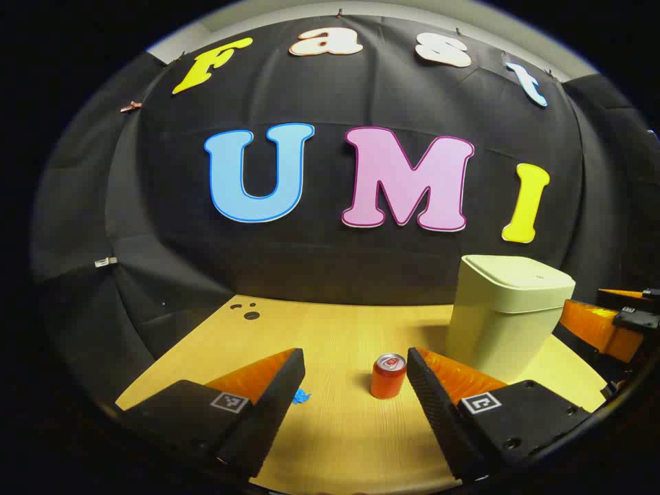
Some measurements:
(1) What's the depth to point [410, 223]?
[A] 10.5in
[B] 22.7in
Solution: [B]
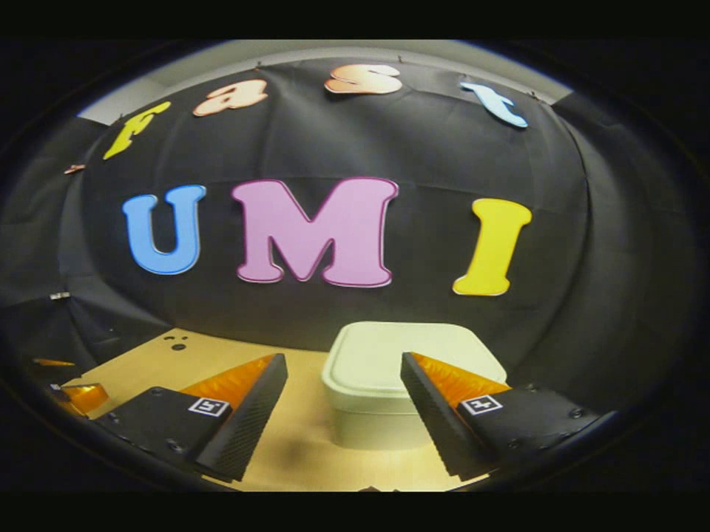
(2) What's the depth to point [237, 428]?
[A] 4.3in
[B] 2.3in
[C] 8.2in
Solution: [B]
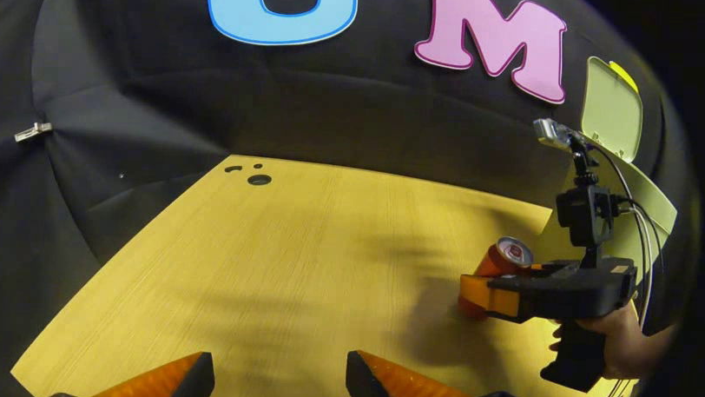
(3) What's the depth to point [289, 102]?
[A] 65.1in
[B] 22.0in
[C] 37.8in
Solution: [B]
